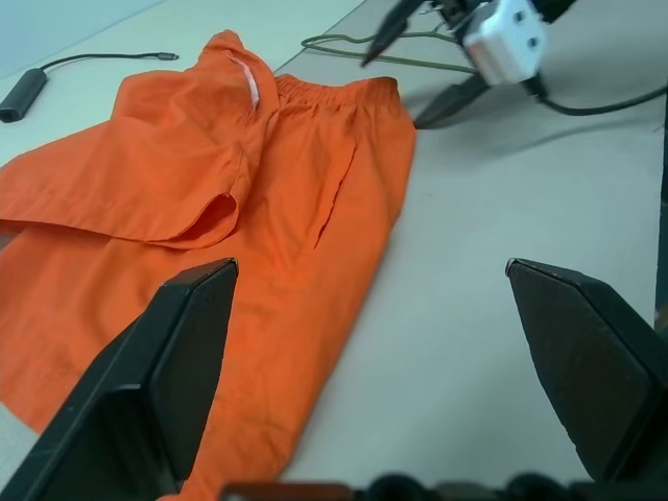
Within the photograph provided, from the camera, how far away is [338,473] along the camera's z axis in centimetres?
19.1

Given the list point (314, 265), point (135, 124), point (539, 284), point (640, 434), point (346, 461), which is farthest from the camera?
point (135, 124)

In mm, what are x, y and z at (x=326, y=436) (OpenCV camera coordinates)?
(-4, 92, 203)

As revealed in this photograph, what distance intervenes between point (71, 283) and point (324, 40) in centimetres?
42.3

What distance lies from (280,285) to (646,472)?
0.662 feet

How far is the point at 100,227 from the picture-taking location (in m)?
0.29

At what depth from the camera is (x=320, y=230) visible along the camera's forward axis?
27.5 centimetres

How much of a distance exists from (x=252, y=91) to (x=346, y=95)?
0.09 m

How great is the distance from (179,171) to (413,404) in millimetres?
240

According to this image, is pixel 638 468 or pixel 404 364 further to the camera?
pixel 404 364

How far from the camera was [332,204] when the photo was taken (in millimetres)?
287

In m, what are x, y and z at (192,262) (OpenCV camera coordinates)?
(-0.096, 0.007, 0.278)

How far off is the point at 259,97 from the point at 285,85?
0.140 ft

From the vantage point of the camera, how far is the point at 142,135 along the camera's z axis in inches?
12.80

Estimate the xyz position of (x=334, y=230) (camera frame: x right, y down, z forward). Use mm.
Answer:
(0, -14, 271)

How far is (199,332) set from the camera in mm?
76

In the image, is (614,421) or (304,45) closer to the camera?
(614,421)

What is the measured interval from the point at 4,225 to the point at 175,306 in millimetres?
328

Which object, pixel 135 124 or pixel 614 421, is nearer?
pixel 614 421

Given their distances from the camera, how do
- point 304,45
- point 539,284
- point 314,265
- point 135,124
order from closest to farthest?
point 539,284
point 314,265
point 135,124
point 304,45

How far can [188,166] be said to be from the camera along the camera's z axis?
12.49 inches

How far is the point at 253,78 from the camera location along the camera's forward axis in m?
0.41

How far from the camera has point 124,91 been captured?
355mm
